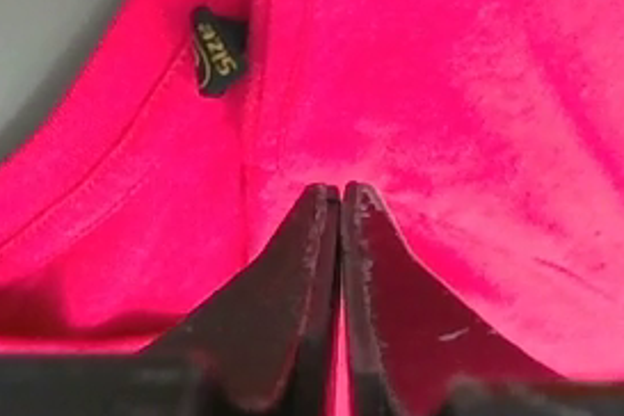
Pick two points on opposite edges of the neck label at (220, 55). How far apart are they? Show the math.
Real span: about 1.5 cm
Endpoints: (220, 14), (220, 94)
Span in pixels = 94 - 14 = 80 px
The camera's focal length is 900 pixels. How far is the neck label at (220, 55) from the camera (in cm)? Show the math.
Distance = focal length * real span / span in pixels = 900 * 1.5 / 80 = 16.9 cm
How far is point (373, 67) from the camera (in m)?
0.176
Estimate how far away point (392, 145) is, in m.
0.184
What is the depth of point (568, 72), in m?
0.190
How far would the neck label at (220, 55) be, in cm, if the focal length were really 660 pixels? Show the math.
Distance = focal length * real span / span in pixels = 660 * 1.5 / 80 = 12.4 cm
